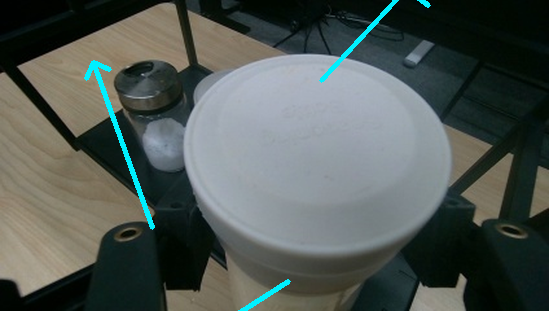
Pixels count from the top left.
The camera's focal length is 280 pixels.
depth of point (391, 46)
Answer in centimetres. 174.9 centimeters
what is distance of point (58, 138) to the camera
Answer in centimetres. 33.4 centimeters
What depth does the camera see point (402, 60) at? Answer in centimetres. 166.1 centimeters
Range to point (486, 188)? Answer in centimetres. 31.9 centimeters
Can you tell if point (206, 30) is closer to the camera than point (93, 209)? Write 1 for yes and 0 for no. 0
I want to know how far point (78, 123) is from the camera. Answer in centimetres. 34.9 centimeters
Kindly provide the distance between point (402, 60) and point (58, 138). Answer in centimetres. 176.2 centimeters
